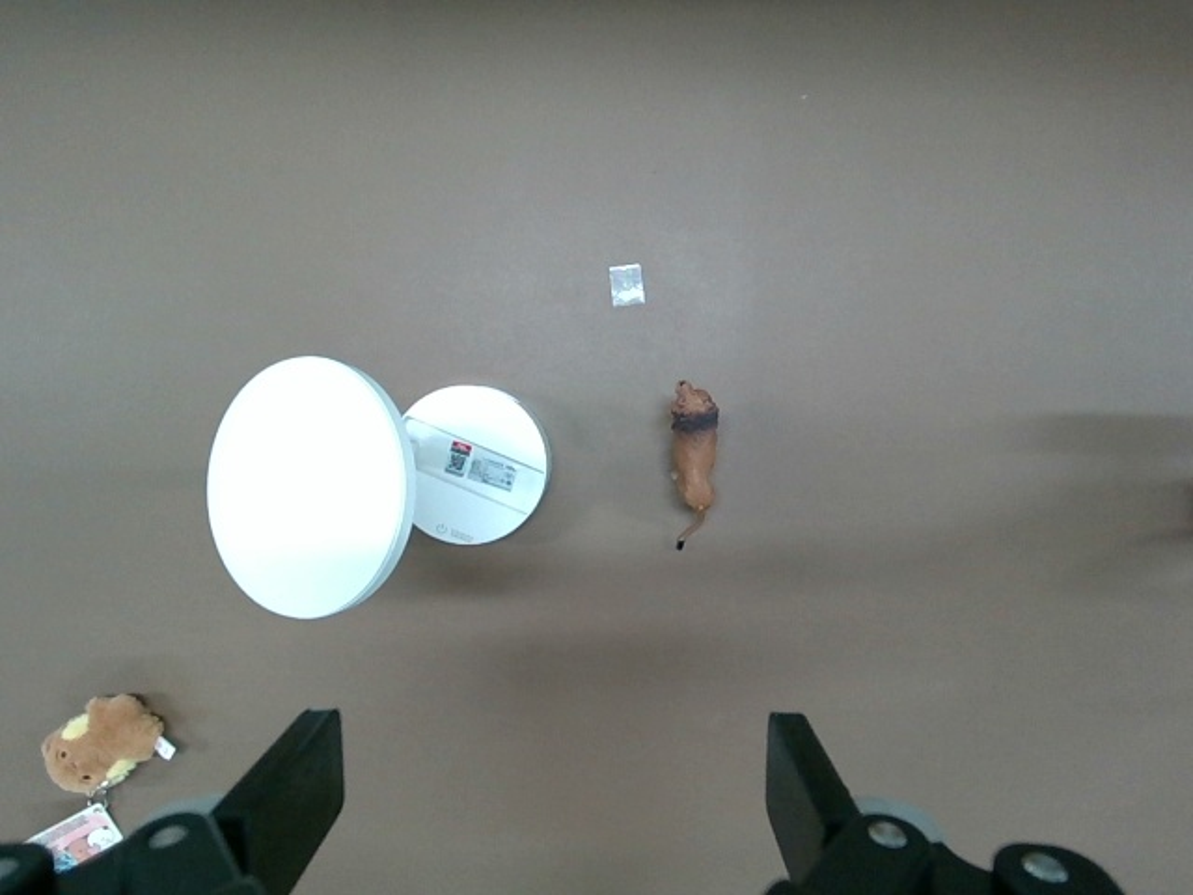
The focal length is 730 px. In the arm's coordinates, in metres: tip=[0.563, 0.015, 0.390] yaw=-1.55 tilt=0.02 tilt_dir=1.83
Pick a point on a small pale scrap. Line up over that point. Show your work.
Small pale scrap: at (627, 288)
Going straight down, the gripper lands at: (597, 489)
Gap right in the picture ≈ 0.026 m
Gap up in the picture ≈ 0.151 m
Picture right, in the arm's axes = (cos(yaw), sin(yaw)) = (cos(-1.55), sin(-1.55)) = (0.021, -1.000)
Picture up, in the arm's axes = (-sin(yaw), cos(yaw)) = (1.000, 0.021)
Move = gap right · picture right + gap up · picture up = 0.026 · (0.021, -1.000) + 0.151 · (1.000, 0.021) = (0.152, -0.023) m
New position = tip + move = (0.563, 0.015) + (0.152, -0.023) = (0.715, -0.008) m
Distance to move = √(0.152² + (-0.023)²) = 0.154 m
Lined up to begin with (within 0.02 m)? 0.154 ≥ 0.02, so no
